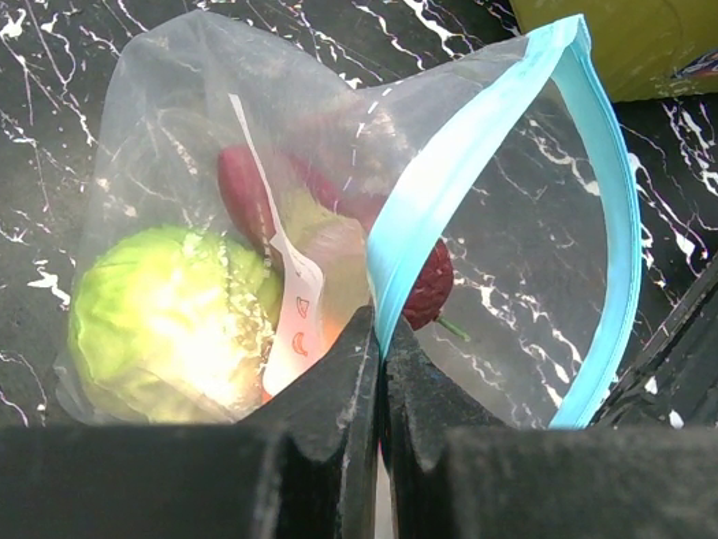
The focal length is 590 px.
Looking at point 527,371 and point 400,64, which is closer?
point 527,371

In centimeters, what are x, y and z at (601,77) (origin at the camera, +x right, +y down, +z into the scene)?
(17.2, -13.6, 40.4)

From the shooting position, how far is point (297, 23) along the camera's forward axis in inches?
16.00

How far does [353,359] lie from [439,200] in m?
0.04

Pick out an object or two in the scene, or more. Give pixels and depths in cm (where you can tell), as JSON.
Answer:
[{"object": "zip-top bag", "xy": [177, 97], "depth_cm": 36.0}, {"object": "green cabbage", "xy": [170, 320], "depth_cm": 24.6}, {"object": "dark purple-red sweet potato", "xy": [248, 192]}, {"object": "blue zipper", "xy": [464, 179]}]

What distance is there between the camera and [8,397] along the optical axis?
11.75 inches

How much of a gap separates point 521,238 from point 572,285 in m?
0.05

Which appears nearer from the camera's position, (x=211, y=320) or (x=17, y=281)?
(x=211, y=320)

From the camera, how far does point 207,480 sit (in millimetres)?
34

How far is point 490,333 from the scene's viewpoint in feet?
1.25

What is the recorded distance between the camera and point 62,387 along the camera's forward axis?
0.30 metres

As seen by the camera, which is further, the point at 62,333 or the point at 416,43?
the point at 416,43

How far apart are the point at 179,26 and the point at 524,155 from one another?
0.25m

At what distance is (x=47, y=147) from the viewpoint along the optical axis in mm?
336

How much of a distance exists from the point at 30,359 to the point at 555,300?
317 millimetres

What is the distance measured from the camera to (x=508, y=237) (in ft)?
1.33

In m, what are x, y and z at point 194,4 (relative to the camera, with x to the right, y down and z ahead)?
(-0.107, -0.174, 0.387)

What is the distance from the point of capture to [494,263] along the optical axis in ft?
1.30
